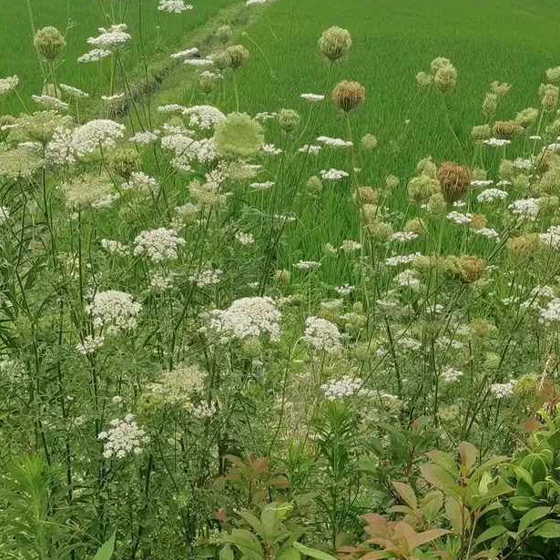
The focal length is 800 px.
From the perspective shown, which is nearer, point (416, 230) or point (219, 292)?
point (219, 292)

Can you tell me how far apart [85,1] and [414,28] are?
343 inches

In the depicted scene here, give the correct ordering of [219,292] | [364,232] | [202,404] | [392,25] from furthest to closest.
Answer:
1. [392,25]
2. [364,232]
3. [219,292]
4. [202,404]

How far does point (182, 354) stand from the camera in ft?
7.34

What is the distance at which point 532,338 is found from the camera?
291 centimetres

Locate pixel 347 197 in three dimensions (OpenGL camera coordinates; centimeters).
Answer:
(56, 68, -663)

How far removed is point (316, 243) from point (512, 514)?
3955 millimetres

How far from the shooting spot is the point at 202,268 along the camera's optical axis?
7.32 feet

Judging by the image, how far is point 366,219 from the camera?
9.73 ft

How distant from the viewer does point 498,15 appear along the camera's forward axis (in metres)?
25.1

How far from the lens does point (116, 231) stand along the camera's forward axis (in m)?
2.73

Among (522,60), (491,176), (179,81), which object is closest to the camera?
(491,176)

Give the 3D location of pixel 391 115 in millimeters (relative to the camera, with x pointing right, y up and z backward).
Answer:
(1212, 1786, -8693)

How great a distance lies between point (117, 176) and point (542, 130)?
403 centimetres

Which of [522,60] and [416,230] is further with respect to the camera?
[522,60]

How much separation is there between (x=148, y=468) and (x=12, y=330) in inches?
29.1

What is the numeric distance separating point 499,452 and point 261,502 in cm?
85

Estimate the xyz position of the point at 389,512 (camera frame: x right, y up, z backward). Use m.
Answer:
(0.23, -0.50, -1.69)

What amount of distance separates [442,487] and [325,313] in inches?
67.8

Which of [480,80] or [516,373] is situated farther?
[480,80]

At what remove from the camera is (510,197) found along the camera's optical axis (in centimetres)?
412

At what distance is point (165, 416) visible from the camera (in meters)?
1.97

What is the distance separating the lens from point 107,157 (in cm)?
233
